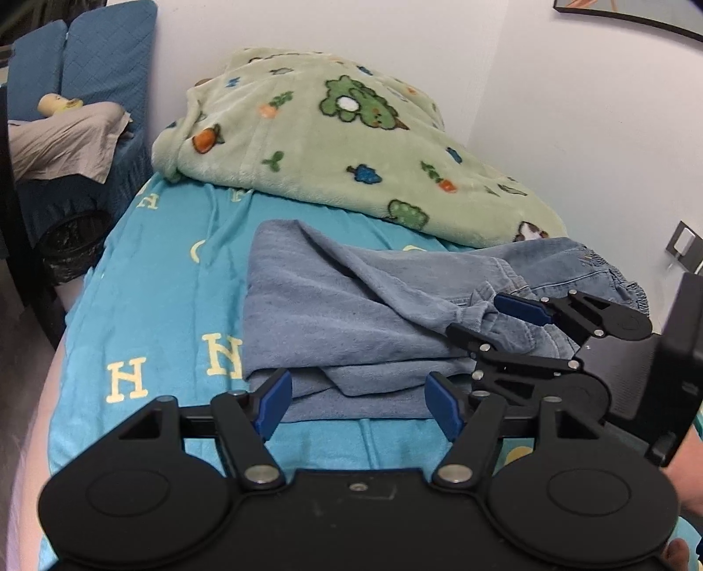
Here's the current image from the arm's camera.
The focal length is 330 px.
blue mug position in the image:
not in the image
turquoise bed sheet in view:
yes
the green blanket at column 342, row 144 depth (from camera):
53.6 centimeters
elastic waistband position in the image:
column 624, row 281
